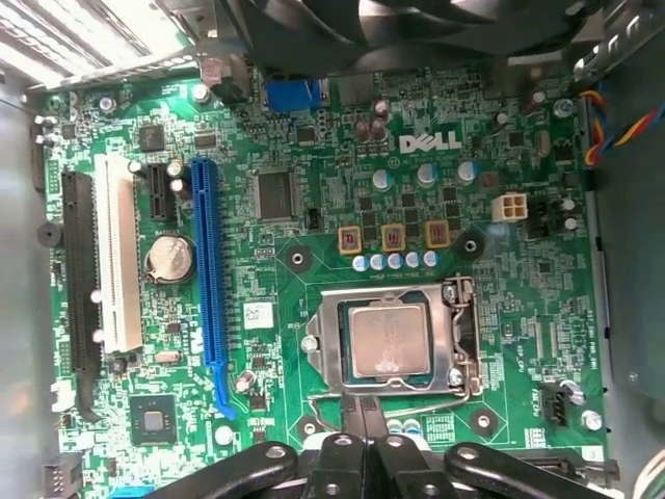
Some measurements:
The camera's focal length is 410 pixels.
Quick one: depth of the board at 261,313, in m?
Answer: 0.184 m
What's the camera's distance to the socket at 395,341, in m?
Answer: 0.172 m
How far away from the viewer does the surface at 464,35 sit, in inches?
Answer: 4.8 in
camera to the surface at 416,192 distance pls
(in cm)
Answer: 17.8 cm
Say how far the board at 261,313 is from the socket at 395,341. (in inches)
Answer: 2.4 in
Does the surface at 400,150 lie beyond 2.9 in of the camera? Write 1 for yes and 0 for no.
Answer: 1
